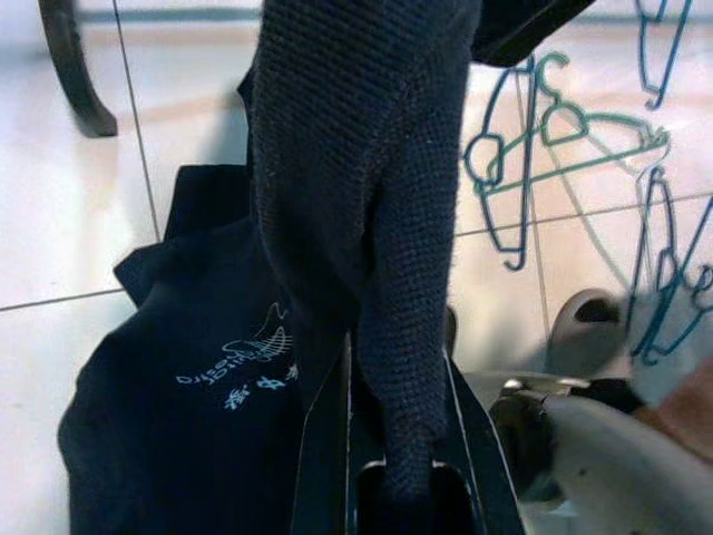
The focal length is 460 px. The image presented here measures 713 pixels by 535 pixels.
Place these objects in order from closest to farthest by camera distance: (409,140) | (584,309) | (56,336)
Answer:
(409,140) → (56,336) → (584,309)

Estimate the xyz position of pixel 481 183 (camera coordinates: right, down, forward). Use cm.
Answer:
(19.4, -13.0, 72.5)

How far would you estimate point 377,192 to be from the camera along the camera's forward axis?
0.210 feet

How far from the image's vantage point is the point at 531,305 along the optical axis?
74.2cm

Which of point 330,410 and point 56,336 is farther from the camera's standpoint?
point 56,336

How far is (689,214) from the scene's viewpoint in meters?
0.821

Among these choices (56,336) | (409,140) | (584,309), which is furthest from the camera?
(584,309)

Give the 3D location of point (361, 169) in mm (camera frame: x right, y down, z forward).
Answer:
(0, -13, 62)

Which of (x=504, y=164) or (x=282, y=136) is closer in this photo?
(x=282, y=136)

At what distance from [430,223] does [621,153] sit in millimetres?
869

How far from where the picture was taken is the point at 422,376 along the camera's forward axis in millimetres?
66

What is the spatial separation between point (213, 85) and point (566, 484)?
23.05 inches

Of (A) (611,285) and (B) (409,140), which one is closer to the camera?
(B) (409,140)

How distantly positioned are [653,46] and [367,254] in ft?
3.157

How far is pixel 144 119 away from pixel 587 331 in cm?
73.7

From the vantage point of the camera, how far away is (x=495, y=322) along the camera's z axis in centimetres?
72.5

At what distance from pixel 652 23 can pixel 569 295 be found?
1.617 ft

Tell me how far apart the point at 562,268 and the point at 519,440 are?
1.562 feet

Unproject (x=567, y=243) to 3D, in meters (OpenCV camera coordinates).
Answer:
(0.349, -0.036, 0.764)

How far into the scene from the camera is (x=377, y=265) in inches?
2.61

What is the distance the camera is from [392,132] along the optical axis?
0.060 metres

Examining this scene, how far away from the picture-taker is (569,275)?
761 mm

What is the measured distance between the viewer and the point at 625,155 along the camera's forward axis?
2.586ft
